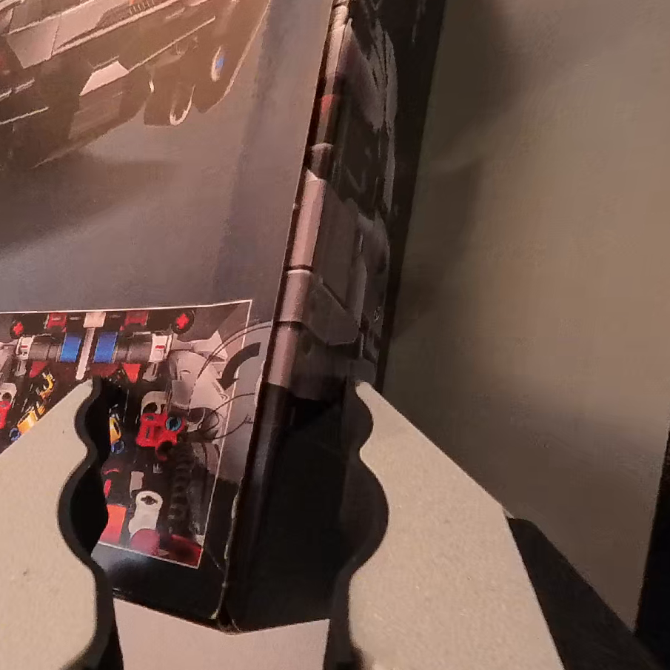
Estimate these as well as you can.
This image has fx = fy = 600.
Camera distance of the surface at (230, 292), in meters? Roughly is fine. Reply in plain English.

Along the camera's viewing axis, the surface at (230, 292) is 0.14 meters out.

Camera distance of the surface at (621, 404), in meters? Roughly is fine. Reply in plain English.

Along the camera's viewing axis, the surface at (621, 404) is 0.17 meters out.

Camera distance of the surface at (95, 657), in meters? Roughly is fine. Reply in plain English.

Along the camera's viewing axis, the surface at (95, 657) is 0.06 meters out.

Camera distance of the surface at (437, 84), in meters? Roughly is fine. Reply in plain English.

Along the camera's viewing axis, the surface at (437, 84) is 0.22 meters out.

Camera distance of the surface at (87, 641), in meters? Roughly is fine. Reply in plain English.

Along the camera's viewing axis, the surface at (87, 641) is 0.06 meters out.

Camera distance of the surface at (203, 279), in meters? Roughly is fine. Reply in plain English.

Along the camera's viewing axis, the surface at (203, 279) is 0.14 meters out.

